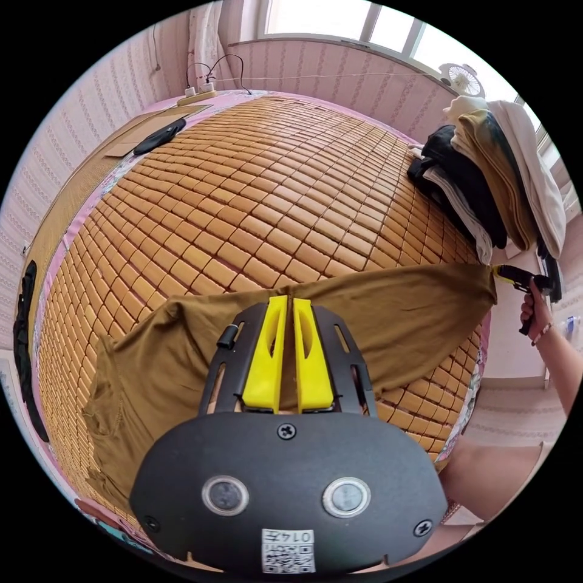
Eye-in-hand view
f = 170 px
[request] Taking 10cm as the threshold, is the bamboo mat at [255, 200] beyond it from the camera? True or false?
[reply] True.
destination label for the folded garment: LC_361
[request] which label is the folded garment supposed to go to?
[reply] LC_361
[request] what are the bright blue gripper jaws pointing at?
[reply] the jaws are yellow, not blue, and they're over the garment
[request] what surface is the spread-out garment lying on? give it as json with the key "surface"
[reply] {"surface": "tiled bamboo-style mat"}
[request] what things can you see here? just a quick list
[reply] brown garment, pile of folded clothes, tiled mat, small fan, gripper, a person's arm
